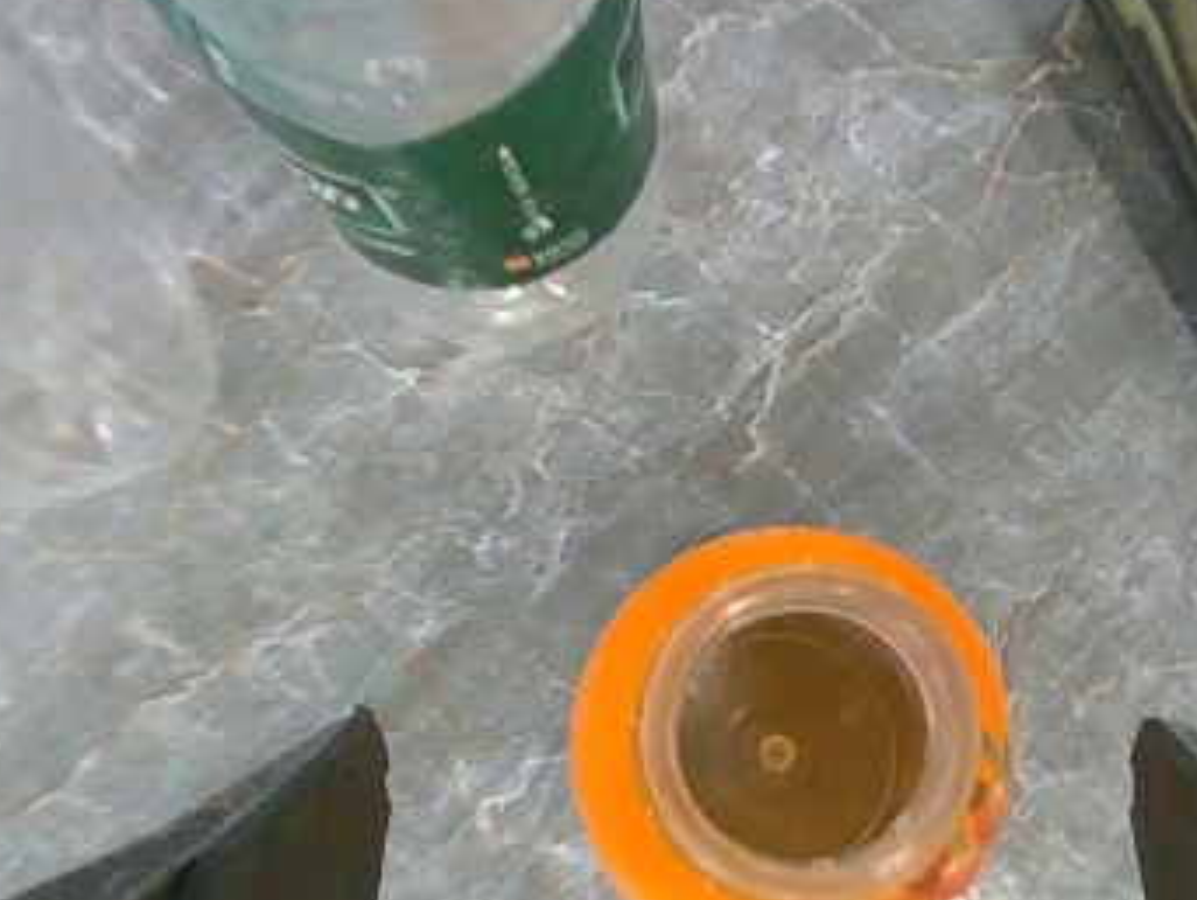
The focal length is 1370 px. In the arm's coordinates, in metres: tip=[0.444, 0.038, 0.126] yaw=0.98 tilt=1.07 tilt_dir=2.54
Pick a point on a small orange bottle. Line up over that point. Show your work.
Small orange bottle: pixel (796, 702)
Going straight down, the gripper lands at: (759, 763)
Offset right in the image ≈ 0.004 m
Offset up in the image ≈ 0.006 m
Image right, in the arm's axes = (cos(yaw), sin(yaw)) = (cos(0.98), sin(0.98)) = (0.557, 0.830)
Image up, in the arm's axes = (-sin(yaw), cos(yaw)) = (-0.830, 0.557)
Move = offset right × image right + offset up × image up = 0.004 × (0.557, 0.830) + 0.006 × (-0.830, 0.557) = (-0.003, 0.007) m
Goal = tip + move = (0.444, 0.038) + (-0.003, 0.007) = (0.441, 0.045) m
Length of the move = √((-0.003)² + 0.007²) = 0.008 m
Lined up to begin with (within 0.02 m)? 0.008 < 0.02, so yes
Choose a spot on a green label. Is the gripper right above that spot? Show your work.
Green label: pixel (498, 197)
Going straight down, the gripper lands at: (759, 763)
Offset right in the image ≈ -0.035 m
Offset up in the image ≈ 0.078 m
Image right, in the arm's axes = (cos(yaw), sin(yaw)) = (cos(0.98), sin(0.98)) = (0.557, 0.830)
Image up, in the arm's axes = (-sin(yaw), cos(yaw)) = (-0.830, 0.557)
Move = offset right × image right + offset up × image up = -0.035 × (0.557, 0.830) + 0.078 × (-0.830, 0.557) = (-0.084, 0.014) m
Goal = tip + move = (0.444, 0.038) + (-0.084, 0.014) = (0.360, 0.052) m
Length of the move = √((-0.084)² + 0.014²) = 0.085 m
Lined up (within 0.02 m)? 0.085 ≥ 0.02, so no
